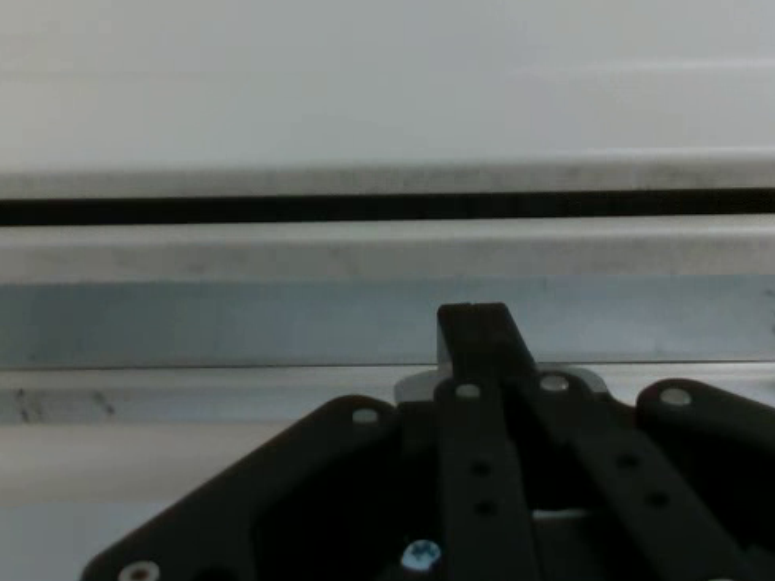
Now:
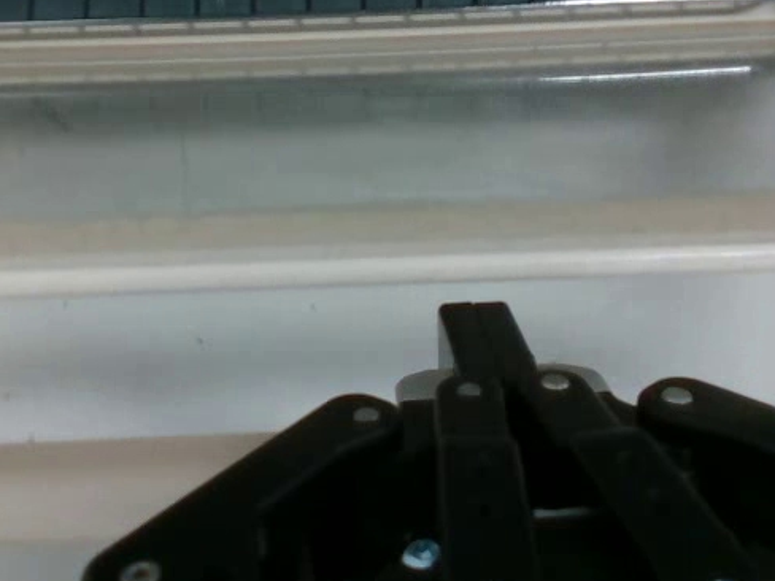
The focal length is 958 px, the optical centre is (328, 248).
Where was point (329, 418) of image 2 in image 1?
on the gripper
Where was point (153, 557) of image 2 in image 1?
on the gripper
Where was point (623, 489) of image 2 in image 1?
on the gripper
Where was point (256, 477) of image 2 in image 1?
on the gripper
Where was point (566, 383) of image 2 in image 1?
on the gripper
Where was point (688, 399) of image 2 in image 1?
on the gripper
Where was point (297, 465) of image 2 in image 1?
on the gripper
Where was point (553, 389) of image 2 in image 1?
on the gripper
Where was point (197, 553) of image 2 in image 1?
on the gripper
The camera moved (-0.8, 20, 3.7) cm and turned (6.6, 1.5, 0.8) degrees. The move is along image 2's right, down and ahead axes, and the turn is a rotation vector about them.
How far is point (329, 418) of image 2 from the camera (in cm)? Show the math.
Match in image 1: it moves with the camera, so can't triangulate
Depth ≈ 14.1 cm
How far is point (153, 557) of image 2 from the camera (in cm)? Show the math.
Match in image 1: it moves with the camera, so can't triangulate
Depth ≈ 11.0 cm
